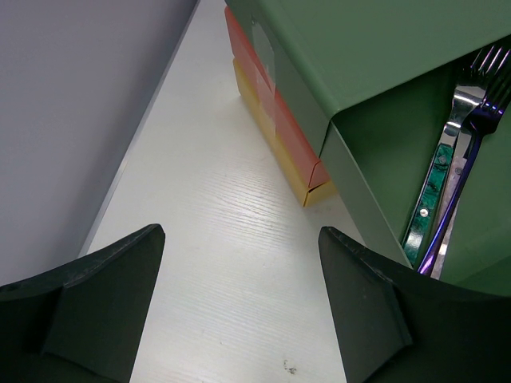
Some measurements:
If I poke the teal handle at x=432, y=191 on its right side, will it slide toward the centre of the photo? yes
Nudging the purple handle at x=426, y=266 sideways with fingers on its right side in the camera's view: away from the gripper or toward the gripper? toward the gripper
